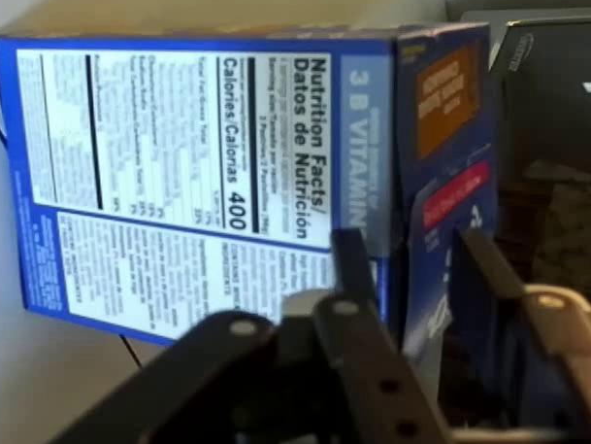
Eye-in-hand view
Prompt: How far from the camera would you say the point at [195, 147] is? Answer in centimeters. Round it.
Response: 19 centimeters

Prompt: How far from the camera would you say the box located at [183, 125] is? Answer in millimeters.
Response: 191 millimeters

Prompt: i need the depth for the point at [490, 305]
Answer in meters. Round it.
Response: 0.14 meters

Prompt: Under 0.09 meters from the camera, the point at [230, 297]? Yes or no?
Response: no

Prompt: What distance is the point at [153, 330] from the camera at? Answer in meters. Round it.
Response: 0.22 meters

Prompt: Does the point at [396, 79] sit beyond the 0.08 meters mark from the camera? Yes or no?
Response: yes

